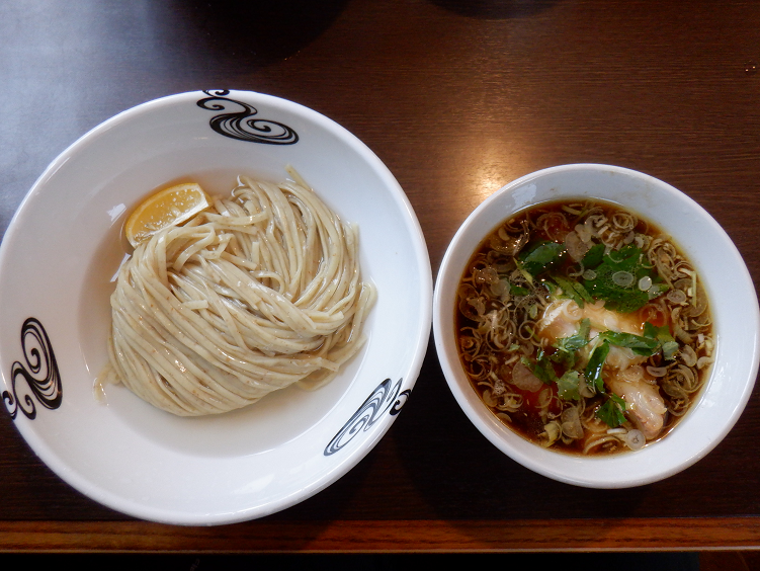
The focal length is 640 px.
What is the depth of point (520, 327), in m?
0.353
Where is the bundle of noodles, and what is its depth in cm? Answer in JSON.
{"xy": [239, 303], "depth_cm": 35.8}
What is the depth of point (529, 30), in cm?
40.7
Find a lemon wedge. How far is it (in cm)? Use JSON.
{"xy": [165, 211], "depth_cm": 36.1}
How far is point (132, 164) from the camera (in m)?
0.344
